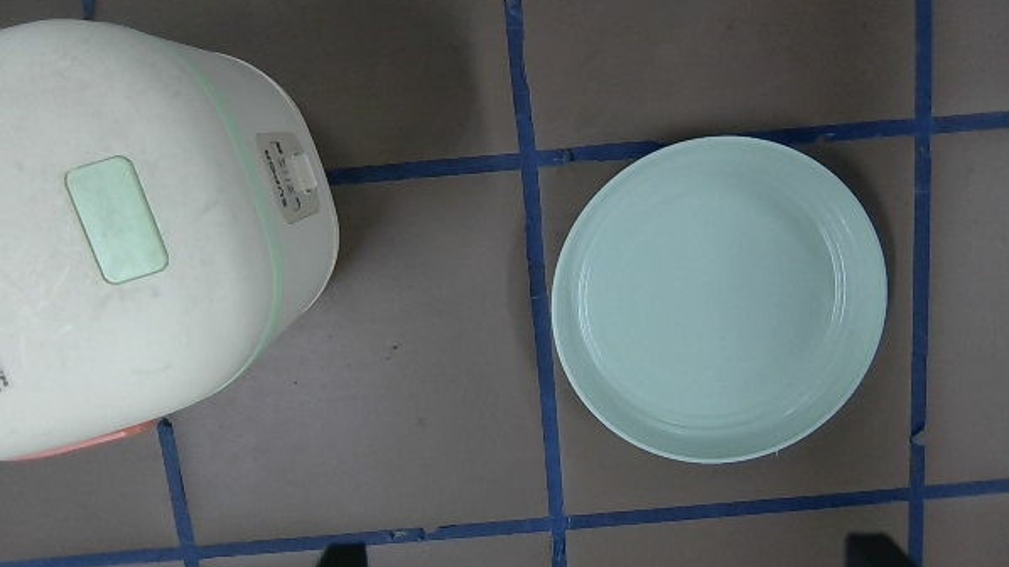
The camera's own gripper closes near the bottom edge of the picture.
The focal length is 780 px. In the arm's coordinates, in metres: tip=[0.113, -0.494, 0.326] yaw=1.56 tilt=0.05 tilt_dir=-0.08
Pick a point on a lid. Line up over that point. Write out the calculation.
Lid: at (137, 264)
Going straight down, the gripper lands at: (566, 295)
Gap right in the image ~ -0.167 m
Gap up in the image ~ 0.045 m
Image right, in the arm's axes = (cos(yaw), sin(yaw)) = (cos(1.56), sin(1.56)) = (0.011, 1.000)
Image up, in the arm's axes = (-sin(yaw), cos(yaw)) = (-1.000, 0.011)
Move = gap right * image right + gap up * image up = -0.167 * (0.011, 1.000) + 0.045 * (-1.000, 0.011) = (-0.047, -0.167) m
New position = tip + move = (0.113, -0.494) + (-0.047, -0.167) = (0.066, -0.661) m
Length of the move = sqrt((-0.047)**2 + (-0.167)**2) = 0.173 m
Already lined up (within 0.02 m)? 0.173 >= 0.02, so no
